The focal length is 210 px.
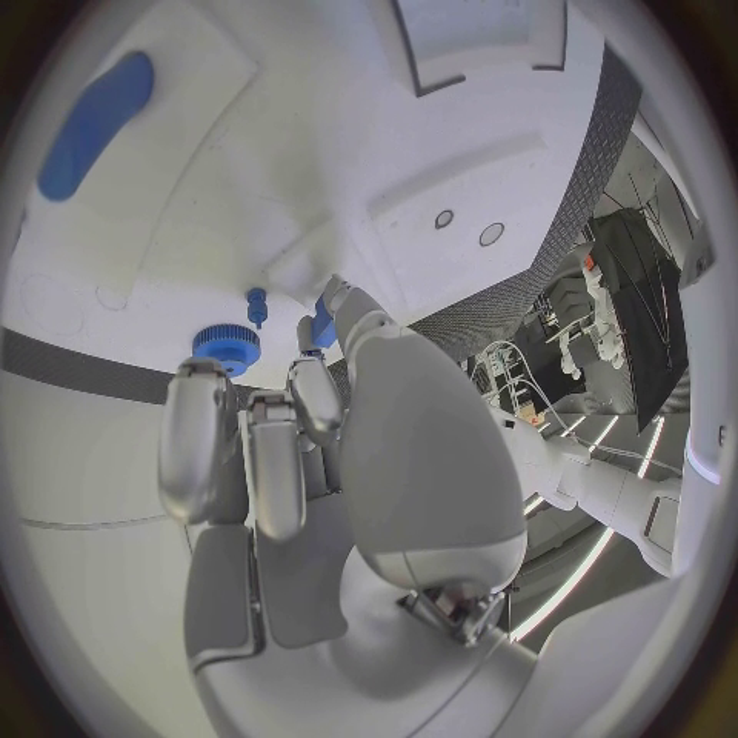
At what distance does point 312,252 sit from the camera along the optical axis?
111 millimetres

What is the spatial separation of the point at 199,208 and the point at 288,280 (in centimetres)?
6.3

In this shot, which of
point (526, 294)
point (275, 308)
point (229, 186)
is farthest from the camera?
point (526, 294)

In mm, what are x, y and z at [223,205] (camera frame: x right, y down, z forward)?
(-65, -62, 72)

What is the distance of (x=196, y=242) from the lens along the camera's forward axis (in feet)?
0.261

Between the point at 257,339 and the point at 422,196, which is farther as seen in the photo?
the point at 257,339

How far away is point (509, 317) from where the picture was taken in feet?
1.174

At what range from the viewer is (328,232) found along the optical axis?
10.5 centimetres

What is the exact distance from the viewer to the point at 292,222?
0.315ft

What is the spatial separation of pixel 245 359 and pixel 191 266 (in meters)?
0.088

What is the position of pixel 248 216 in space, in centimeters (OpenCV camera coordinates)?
(-5.7, -6.1, 8.3)

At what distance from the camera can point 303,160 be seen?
7.1 centimetres

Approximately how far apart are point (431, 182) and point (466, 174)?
21 mm

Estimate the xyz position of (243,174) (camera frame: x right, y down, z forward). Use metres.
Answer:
(-0.052, -0.068, 0.066)

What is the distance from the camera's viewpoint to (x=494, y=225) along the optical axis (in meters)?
0.120

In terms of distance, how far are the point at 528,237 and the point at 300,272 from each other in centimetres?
19.9

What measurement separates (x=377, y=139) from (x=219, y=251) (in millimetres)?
93

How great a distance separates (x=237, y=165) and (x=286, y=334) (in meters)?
0.137

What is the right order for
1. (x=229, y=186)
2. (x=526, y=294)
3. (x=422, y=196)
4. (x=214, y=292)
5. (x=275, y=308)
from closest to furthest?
1. (x=229, y=186)
2. (x=422, y=196)
3. (x=214, y=292)
4. (x=275, y=308)
5. (x=526, y=294)

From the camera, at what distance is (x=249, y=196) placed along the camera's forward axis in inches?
2.96

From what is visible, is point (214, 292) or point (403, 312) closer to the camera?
point (214, 292)

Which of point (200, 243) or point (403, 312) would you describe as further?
point (403, 312)

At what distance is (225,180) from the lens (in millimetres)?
64
